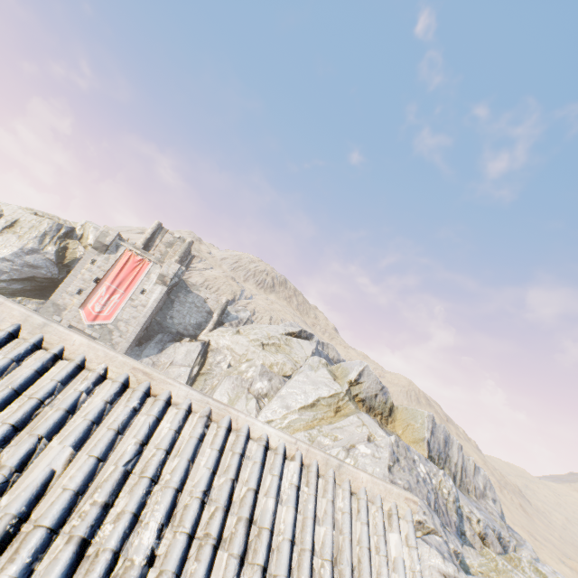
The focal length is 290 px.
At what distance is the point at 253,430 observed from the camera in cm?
266

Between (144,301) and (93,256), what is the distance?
23.4 ft

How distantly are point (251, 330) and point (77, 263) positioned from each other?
20.9 meters

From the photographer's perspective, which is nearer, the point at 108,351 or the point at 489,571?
the point at 108,351

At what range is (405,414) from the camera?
969 inches

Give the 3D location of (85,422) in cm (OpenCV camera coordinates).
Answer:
(-147, 96, 208)

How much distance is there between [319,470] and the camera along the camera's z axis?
273 cm

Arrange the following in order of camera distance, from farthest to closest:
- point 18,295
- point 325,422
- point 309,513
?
point 18,295, point 325,422, point 309,513

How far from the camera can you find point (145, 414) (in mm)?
2354

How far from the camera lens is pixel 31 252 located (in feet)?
98.6

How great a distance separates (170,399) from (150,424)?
270mm

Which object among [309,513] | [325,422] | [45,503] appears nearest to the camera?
[45,503]

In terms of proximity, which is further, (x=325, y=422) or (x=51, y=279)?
(x=51, y=279)

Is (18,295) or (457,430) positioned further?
(457,430)

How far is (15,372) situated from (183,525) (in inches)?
64.9

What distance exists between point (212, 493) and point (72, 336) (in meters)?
1.72

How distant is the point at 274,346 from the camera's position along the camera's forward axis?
109 ft

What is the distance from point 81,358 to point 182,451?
1.13 m

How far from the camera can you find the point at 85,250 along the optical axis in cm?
3322

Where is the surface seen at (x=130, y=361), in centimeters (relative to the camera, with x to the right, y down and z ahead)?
(-139, 64, 253)

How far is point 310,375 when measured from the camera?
25.3 m

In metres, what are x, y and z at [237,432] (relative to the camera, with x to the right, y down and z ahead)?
(-0.46, 1.29, 2.60)

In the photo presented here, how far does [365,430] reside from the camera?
65.3 feet
